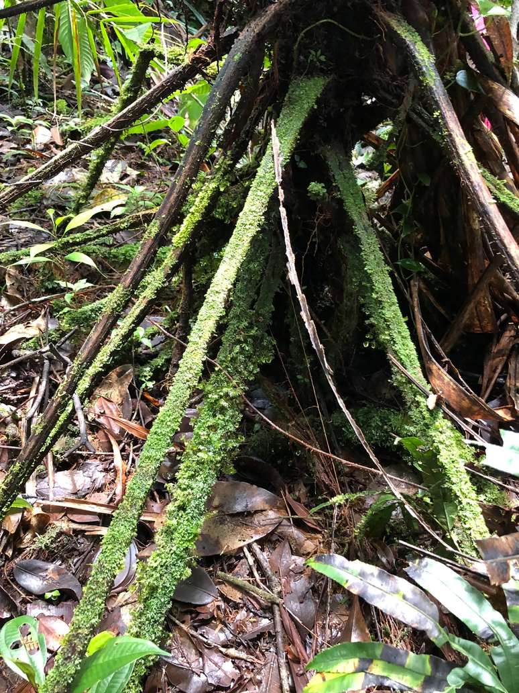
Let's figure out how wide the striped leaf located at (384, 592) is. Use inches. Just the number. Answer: 2.0
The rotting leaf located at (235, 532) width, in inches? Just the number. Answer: 2.7
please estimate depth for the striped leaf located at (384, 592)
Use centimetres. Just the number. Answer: 89.0
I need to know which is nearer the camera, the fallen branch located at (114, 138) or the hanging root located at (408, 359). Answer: hanging root
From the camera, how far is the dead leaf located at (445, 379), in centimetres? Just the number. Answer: 122.0
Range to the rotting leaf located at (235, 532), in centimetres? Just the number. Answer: 118.4
